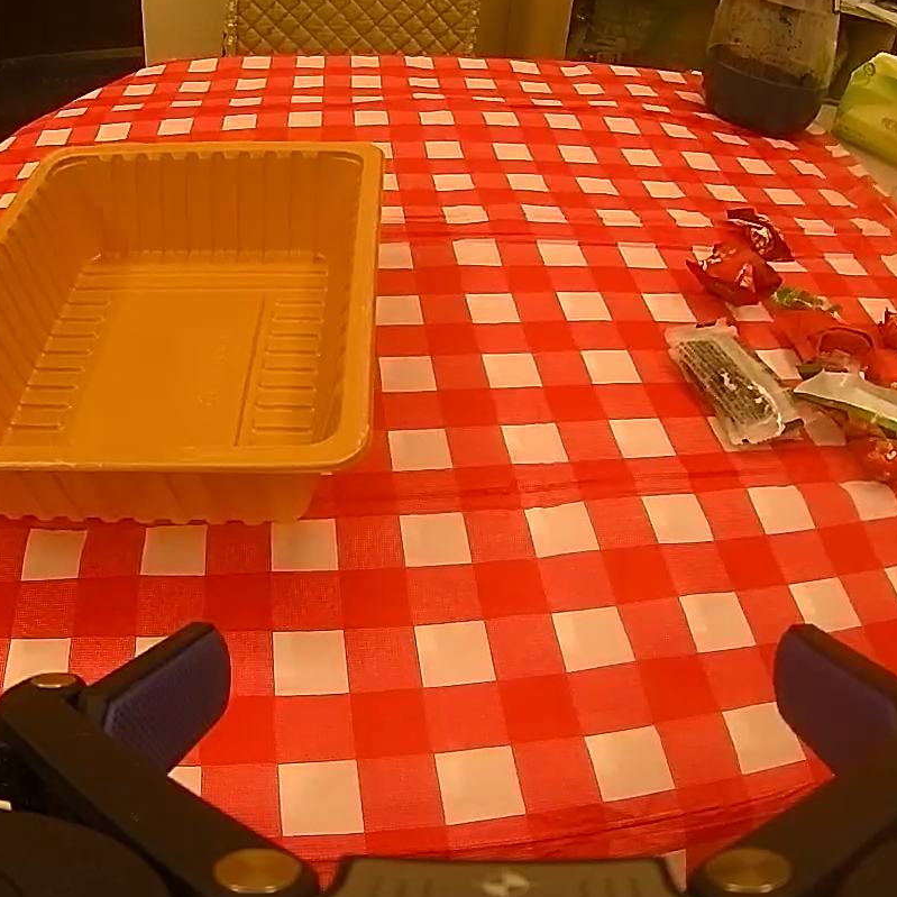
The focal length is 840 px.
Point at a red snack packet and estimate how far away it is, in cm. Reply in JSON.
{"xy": [747, 221], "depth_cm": 57.7}
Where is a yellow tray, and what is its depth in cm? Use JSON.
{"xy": [154, 342], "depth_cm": 42.6}
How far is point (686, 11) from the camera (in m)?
1.54
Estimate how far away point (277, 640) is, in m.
0.31
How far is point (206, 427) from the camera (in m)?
0.39
